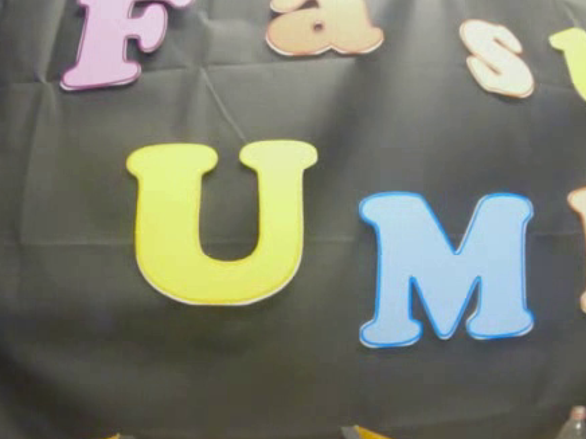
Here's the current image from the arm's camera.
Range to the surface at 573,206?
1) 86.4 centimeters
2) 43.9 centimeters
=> 1
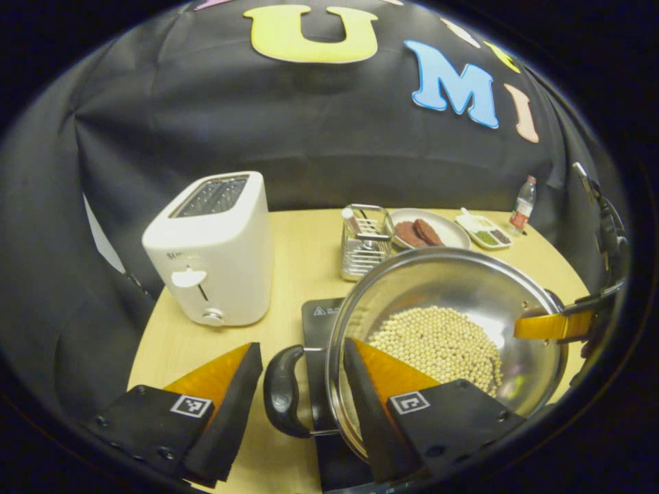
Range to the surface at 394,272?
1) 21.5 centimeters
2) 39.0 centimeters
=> 1
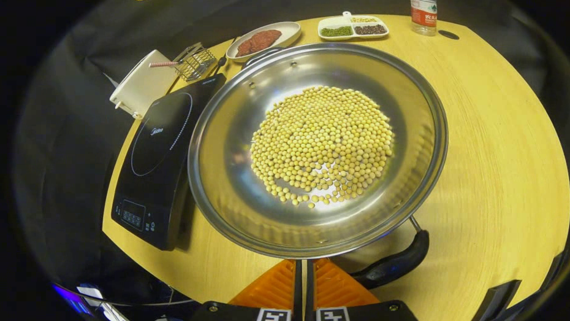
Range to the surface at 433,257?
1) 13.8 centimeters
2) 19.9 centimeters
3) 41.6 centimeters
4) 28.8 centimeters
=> 1
